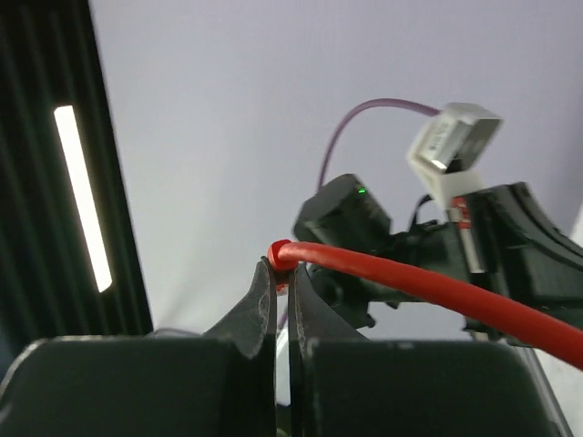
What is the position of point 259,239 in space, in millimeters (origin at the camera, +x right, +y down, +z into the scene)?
(-73, 49, 848)

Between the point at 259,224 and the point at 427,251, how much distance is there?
23.17 inches

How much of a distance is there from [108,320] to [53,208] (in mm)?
1104

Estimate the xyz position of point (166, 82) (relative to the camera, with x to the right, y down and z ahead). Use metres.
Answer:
(-0.260, -0.288, 0.745)

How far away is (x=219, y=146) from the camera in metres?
0.772

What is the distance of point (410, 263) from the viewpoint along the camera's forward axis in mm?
275

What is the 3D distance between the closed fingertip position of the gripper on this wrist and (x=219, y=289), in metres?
0.843

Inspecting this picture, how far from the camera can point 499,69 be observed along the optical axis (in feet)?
1.853

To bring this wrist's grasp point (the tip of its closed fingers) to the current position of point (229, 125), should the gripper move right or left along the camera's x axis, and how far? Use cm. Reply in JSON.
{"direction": "left", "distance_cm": 12.5}

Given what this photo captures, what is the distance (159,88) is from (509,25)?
650 mm

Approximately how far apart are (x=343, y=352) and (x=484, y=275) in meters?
0.227

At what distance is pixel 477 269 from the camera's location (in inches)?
8.85

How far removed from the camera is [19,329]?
6.020ft

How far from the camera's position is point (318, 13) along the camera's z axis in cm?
60.3

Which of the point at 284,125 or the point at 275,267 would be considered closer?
the point at 275,267

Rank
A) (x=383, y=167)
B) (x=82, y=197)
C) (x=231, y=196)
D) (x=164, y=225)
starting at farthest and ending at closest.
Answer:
(x=82, y=197) → (x=164, y=225) → (x=231, y=196) → (x=383, y=167)

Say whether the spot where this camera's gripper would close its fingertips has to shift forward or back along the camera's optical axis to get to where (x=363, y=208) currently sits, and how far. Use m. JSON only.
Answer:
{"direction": "forward", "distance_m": 0.127}

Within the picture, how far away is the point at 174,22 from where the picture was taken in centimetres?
68.7

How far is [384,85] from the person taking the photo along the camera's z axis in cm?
62.3

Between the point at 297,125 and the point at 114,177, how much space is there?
1.982 m

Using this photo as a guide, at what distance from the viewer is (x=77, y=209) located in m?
2.107

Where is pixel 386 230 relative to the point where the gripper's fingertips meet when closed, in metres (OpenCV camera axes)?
(0.080, -0.011, 0.138)

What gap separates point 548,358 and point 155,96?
90.5 centimetres

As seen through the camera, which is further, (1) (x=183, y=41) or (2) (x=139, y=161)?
(2) (x=139, y=161)

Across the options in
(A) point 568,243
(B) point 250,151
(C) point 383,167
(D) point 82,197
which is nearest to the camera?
(A) point 568,243

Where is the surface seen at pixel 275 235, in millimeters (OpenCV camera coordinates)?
(-33, 37, 829)

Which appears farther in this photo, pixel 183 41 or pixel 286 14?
pixel 183 41
